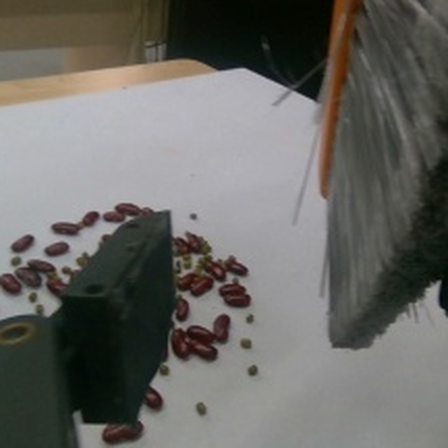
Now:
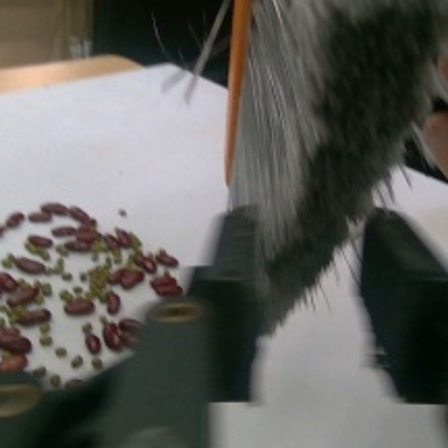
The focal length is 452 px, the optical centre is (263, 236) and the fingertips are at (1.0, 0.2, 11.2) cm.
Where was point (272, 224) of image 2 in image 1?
[382, 237]
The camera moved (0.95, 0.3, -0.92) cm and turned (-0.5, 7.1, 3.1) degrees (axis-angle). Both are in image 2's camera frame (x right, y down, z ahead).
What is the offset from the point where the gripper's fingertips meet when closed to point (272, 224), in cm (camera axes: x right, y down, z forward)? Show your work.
Match in image 1: (382, 237)
Lens distortion: small
Without the rotation = (382, 237) rotated by (0.5, -7.1, -3.1) degrees = (324, 228)
Shift in x = 324 - 272 = 52 px
Pixels from centre = 324 - 263 = 61 px
Depth = (focal length · move right - pixels from centre · move ahead) / shift = (452 · 0.95 - 61 · (-0.92)) / 52 = (429.4 - (-56.12)) / 52 = 485.52 / 52 = 9.3 cm
Right of the camera = (x - centre x) · depth / focal length = (272 - 263) · 9.3 / 452 = 0.2 cm
Down from the camera = (y - centre y) · depth / focal length = (224 - 236) · 9.3 / 452 = -0.2 cm
From the fingertips = (right, down, depth) - fingertips = (0.2, -0.2, 9.3) - (1.0, 0.2, 11.2) = (-0.8, -0.4, -1.9) cm
Between the fingers? yes
